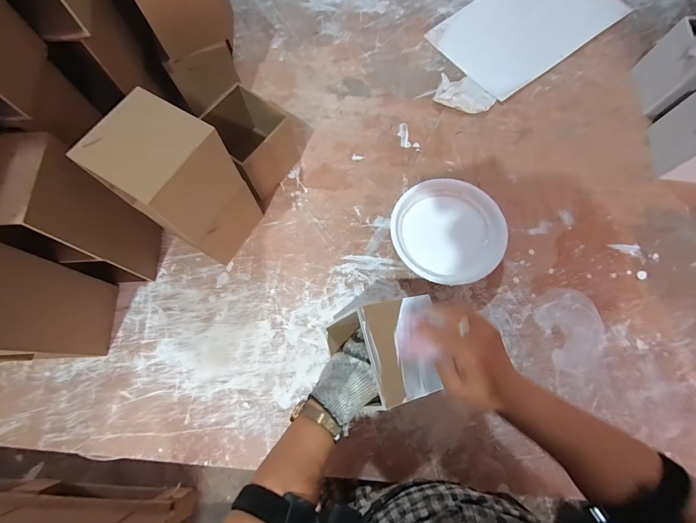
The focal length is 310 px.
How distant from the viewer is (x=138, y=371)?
1.543ft

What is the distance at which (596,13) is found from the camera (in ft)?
2.268

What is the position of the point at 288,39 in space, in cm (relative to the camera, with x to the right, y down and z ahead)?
(-12.8, -48.2, 68.1)

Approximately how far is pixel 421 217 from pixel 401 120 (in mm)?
228

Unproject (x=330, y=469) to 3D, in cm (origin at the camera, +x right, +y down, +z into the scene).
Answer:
(-2.4, 28.3, 42.8)

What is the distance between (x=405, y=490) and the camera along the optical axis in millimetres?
387

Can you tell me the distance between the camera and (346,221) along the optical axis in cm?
54.8

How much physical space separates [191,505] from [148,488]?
16.0cm

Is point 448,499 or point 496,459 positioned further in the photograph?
point 496,459

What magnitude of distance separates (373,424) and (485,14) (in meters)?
0.863

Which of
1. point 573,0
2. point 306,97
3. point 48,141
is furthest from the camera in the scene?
point 573,0

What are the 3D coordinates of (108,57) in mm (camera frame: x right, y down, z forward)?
(-323, -276, 424)

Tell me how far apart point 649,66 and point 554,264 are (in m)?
0.442

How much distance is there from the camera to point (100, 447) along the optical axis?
438mm

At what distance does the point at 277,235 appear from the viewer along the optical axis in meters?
0.537

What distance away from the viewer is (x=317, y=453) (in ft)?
1.025

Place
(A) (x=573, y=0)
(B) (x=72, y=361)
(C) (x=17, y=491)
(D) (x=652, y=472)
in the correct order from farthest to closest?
(C) (x=17, y=491) → (A) (x=573, y=0) → (B) (x=72, y=361) → (D) (x=652, y=472)

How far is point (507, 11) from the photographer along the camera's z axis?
0.700 m

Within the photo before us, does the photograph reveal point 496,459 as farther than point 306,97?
No

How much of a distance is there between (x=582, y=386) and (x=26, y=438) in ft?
2.627

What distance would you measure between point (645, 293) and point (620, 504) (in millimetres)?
374

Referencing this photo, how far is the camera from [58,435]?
44.5 cm

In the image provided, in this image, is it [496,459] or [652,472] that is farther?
[496,459]
